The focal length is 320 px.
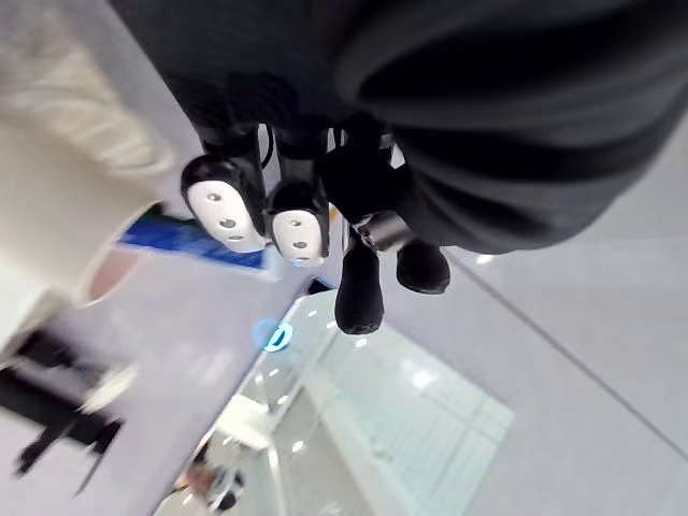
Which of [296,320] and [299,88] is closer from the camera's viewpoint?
[299,88]

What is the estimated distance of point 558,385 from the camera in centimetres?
64.3

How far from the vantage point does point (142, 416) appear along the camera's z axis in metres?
0.539

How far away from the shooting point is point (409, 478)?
57.1 centimetres

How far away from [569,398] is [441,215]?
757 mm

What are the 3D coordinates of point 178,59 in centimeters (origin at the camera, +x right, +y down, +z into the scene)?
(-3.2, -4.0, 6.0)

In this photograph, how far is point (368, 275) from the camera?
128mm

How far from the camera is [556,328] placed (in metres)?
0.629

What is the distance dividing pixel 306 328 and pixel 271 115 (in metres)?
0.560

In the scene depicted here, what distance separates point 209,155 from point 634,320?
2.920ft

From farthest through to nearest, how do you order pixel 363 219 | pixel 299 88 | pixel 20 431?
1. pixel 20 431
2. pixel 363 219
3. pixel 299 88

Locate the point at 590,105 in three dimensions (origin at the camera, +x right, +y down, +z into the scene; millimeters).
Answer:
(31, -22, 43)

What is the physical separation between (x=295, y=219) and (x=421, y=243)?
40mm

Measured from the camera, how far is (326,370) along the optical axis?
53.6 cm

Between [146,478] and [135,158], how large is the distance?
0.513m

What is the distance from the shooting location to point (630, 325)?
689 mm

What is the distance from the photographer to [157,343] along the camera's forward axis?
54.0 cm

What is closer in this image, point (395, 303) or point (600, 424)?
point (395, 303)

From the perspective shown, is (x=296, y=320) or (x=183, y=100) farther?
(x=296, y=320)

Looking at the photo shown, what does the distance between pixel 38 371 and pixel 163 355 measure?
15.4 centimetres

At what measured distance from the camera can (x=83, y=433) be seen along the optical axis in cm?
45.0

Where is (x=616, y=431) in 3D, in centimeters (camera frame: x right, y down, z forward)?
(56.3, 33.9, 69.5)

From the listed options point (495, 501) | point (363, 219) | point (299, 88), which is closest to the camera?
point (299, 88)
